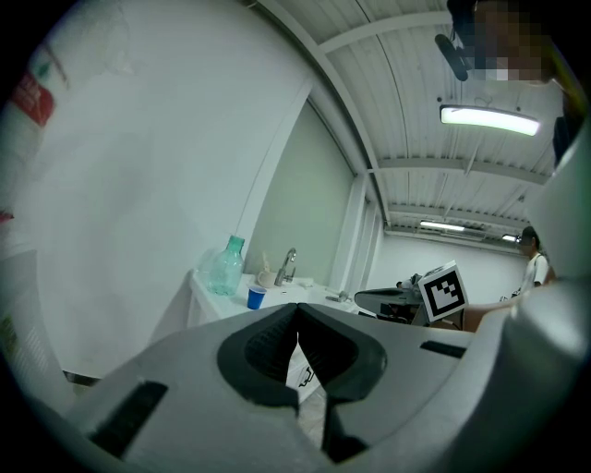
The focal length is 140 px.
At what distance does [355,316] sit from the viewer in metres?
0.08

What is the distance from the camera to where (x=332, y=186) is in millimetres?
1685

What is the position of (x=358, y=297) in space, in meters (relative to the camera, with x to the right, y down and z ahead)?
(0.112, 0.111, 0.220)

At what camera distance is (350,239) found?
6.671ft

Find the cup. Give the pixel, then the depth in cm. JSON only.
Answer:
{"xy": [257, 297], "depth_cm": 46.2}

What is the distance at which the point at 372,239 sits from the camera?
3463 millimetres

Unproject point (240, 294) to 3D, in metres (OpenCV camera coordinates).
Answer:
(-0.242, 0.263, 0.568)

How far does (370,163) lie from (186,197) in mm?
2572

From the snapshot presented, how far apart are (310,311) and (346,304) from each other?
3.125ft

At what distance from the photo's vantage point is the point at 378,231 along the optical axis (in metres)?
3.46

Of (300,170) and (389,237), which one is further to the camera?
(389,237)

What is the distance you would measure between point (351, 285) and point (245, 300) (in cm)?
267.4

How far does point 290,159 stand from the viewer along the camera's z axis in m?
1.07

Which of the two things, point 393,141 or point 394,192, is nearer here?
point 393,141

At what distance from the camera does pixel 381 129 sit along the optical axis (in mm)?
1548

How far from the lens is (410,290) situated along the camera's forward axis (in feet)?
0.63

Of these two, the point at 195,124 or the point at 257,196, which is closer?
the point at 195,124

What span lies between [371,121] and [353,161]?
67.1cm
